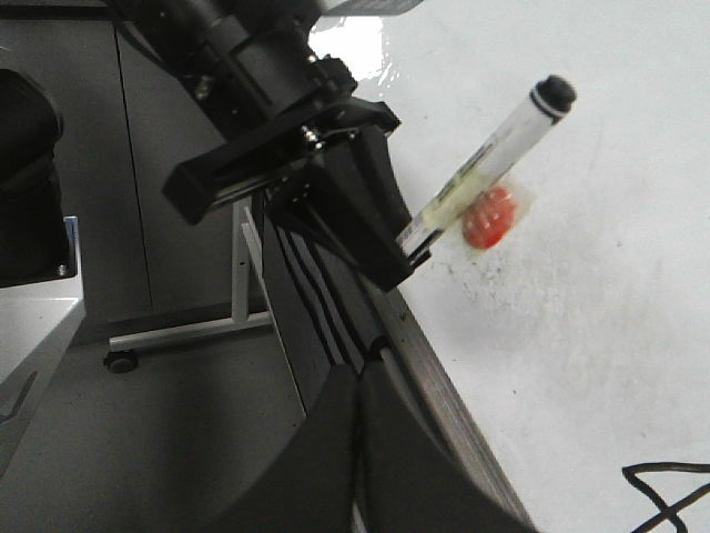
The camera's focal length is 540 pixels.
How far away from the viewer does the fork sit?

I don't see any fork in this image.

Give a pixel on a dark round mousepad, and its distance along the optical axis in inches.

I don't see a dark round mousepad.

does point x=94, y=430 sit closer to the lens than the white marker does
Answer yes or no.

No.

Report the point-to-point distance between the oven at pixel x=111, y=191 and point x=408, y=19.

No oven in view, so I can't say.

